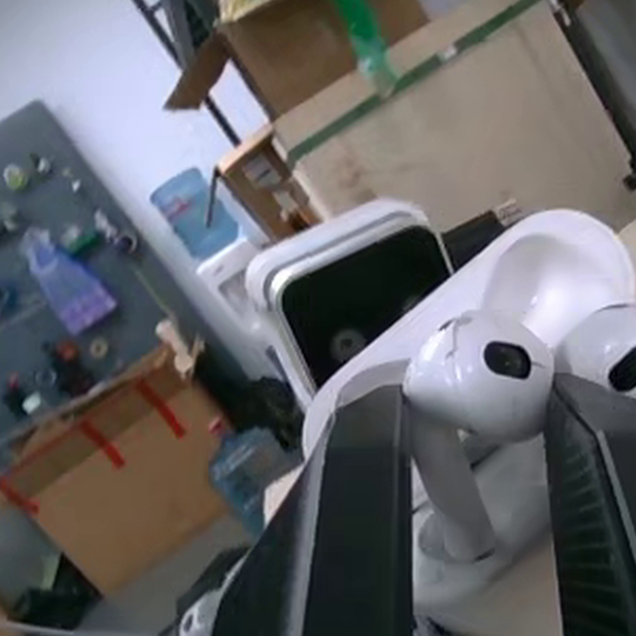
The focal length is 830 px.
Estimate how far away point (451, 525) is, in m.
0.105
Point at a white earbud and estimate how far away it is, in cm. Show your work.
Position in the image: (479, 378)
Endpoints: (431, 504), (506, 318)
Apparent size = √((506 − 431)² + (504 − 318)²) = 201 px
Physical size ≈ 2.5 cm
Distance from the camera = focal length × physical size ÷ apparent size = 830 × 2.5 ÷ 201 = 10.3 cm
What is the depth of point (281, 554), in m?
0.069
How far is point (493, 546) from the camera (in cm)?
10.8
